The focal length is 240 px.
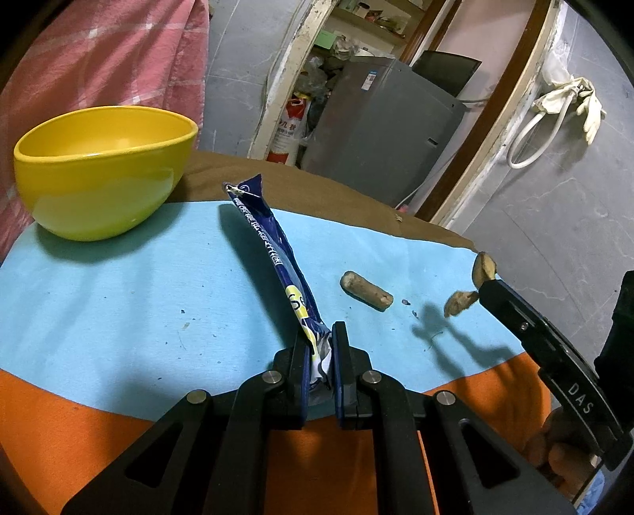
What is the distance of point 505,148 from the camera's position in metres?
0.602

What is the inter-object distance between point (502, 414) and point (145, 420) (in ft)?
0.754

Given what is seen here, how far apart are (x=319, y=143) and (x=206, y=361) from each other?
1.333 metres

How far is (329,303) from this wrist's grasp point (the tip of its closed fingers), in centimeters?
2.7

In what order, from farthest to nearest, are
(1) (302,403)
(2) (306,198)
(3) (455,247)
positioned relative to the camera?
(3) (455,247) > (2) (306,198) > (1) (302,403)

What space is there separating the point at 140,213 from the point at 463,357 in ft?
0.825

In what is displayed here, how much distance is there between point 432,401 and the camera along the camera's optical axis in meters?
0.064

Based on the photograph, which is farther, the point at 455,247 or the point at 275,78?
the point at 275,78

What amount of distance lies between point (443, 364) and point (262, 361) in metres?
0.131

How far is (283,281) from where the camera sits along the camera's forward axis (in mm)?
109

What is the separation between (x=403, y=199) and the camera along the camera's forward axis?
3.872 ft

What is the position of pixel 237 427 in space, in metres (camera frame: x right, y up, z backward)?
(-0.022, -0.044, -0.053)

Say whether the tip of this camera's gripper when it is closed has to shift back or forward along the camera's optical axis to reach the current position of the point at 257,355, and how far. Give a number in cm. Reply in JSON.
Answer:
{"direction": "back", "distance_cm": 2.1}

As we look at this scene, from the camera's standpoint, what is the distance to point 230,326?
11.4 centimetres

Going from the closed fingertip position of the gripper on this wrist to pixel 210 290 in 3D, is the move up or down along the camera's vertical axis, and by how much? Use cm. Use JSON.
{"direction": "up", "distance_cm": 2.2}

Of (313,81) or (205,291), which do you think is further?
(313,81)

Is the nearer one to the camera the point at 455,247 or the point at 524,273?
the point at 455,247

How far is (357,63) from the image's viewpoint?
0.882 metres

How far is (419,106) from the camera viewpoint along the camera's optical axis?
0.824 m

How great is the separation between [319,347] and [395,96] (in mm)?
1053

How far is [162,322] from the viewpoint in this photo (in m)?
0.098

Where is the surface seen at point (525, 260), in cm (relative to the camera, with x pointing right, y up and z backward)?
(69.8, 2.3, -59.7)

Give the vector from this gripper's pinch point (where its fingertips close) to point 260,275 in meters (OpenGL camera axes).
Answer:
(-0.035, 0.030, -0.013)

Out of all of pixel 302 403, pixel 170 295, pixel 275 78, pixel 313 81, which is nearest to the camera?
pixel 302 403

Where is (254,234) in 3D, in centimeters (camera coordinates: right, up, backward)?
(-4.5, 2.2, -16.4)

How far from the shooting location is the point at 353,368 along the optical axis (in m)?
0.084

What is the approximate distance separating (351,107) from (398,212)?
0.921m
